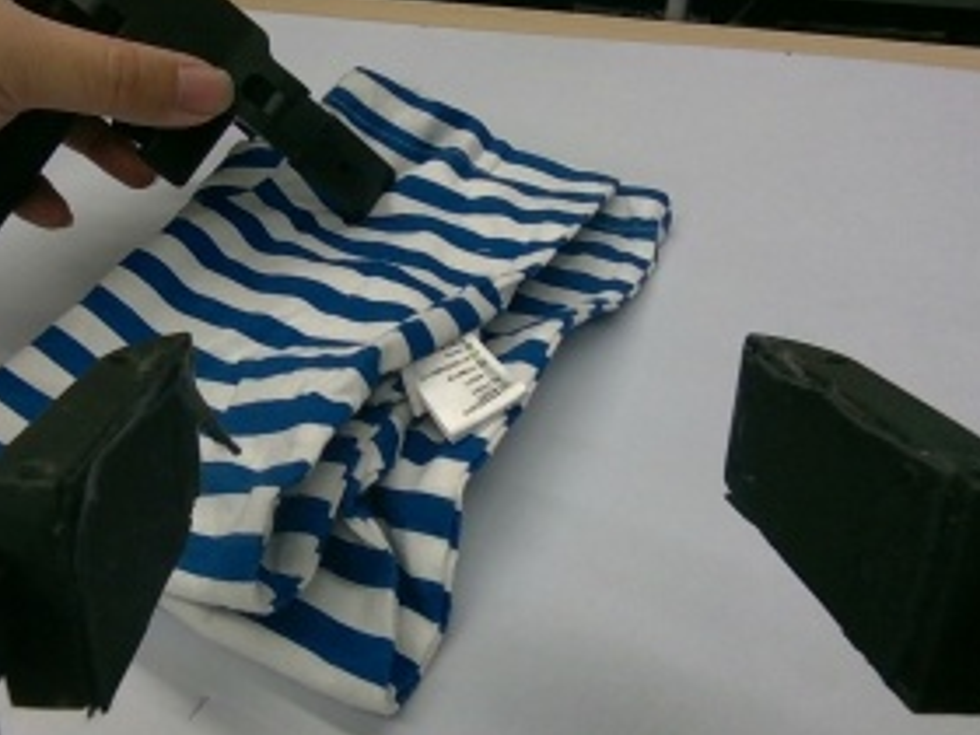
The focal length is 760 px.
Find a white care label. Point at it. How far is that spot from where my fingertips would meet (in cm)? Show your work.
Where the fingertips would meet: pixel (457, 375), depth ≈ 11.2 cm
White care label: pixel (463, 390), depth ≈ 19.0 cm
Ahead = object depth − fingertip depth = 19.0 − 11.2 = 7.8 cm
Right of the fingertips ≈ 0.8 cm
Down from the fingertips ≈ 0.8 cm
Straight-line distance = √(ahead² + right² + down²) = √(7.8² + 0.8² + 0.8²) = 7.9 cm
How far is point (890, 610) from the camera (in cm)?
7.3
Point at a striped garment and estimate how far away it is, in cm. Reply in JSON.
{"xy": [505, 243], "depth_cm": 24.5}
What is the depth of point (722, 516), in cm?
19.2
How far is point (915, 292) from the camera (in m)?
0.245
